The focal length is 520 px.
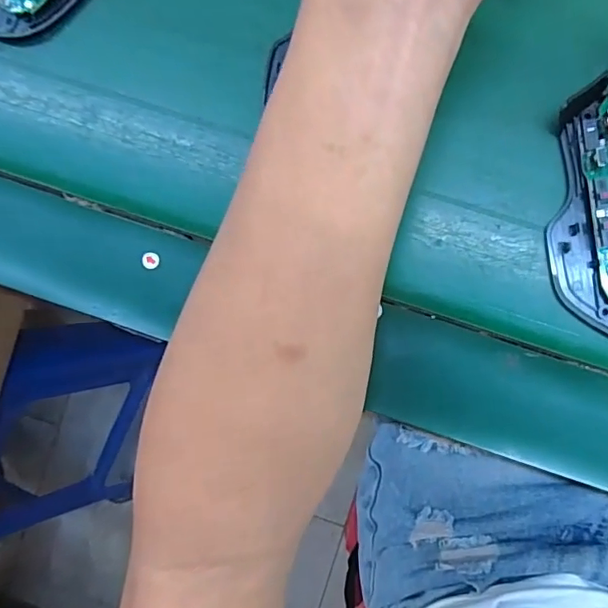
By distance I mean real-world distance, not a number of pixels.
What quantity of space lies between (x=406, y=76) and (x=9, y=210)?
206 millimetres

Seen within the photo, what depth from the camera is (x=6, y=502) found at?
114.0cm

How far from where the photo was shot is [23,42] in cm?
28.0

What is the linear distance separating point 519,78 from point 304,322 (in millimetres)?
157

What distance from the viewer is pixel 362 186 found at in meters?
0.18

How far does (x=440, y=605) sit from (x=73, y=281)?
33.0cm

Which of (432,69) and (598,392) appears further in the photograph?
(598,392)

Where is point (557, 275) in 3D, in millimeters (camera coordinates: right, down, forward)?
(117, -13, 220)

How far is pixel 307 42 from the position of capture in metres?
0.17

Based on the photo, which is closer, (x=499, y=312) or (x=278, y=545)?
(x=278, y=545)

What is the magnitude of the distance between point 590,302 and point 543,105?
9.3 cm

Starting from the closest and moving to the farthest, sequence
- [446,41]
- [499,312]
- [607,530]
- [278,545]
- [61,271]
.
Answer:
[446,41] → [278,545] → [499,312] → [61,271] → [607,530]

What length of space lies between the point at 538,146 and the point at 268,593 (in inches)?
8.62

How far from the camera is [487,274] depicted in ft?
0.75

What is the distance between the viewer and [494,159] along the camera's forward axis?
0.23 metres

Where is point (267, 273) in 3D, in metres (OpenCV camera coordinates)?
(-0.010, -0.011, 0.184)

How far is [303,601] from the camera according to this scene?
998 mm

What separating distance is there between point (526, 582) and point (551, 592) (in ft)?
0.07

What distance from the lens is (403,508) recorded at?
0.41 m

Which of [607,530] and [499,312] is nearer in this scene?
[499,312]

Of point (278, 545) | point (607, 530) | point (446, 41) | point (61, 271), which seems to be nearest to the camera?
point (446, 41)

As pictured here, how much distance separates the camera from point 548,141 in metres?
0.22

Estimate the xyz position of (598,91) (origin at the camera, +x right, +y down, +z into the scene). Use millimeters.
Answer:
(133, -95, 213)
